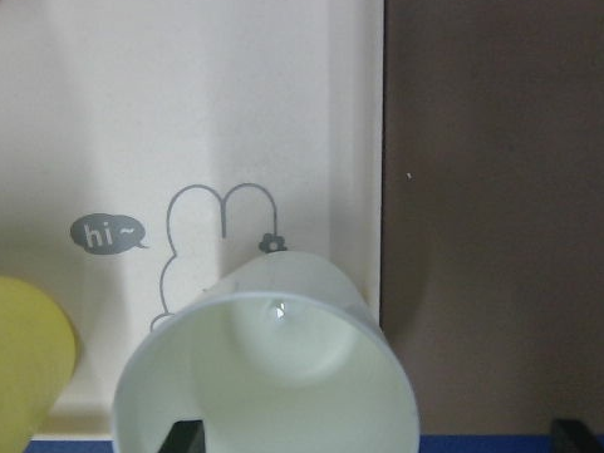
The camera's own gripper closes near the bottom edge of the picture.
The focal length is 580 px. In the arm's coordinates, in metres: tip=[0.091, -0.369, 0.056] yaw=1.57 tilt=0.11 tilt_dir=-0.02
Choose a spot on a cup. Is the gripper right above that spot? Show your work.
Cup: pixel (4, 344)
Going straight down, the gripper lands at: (373, 358)
Error right in the image: about -0.116 m
Error up in the image: about 0.016 m
Image right, in the arm's axes = (cos(yaw), sin(yaw)) = (cos(1.57), sin(1.57)) = (0.001, 1.000)
Image up, in the arm's axes = (-sin(yaw), cos(yaw)) = (-1.000, 0.001)
Move = error right * image right + error up * image up = -0.116 * (0.001, 1.000) + 0.016 * (-1.000, 0.001) = (-0.016, -0.116) m
New position = tip + move = (0.091, -0.369) + (-0.016, -0.116) = (0.075, -0.485) m
Length of the move = sqrt((-0.016)^2 + (-0.116)^2) = 0.117 m
Lined up (within 0.02 m)? 0.117 >= 0.02, so no
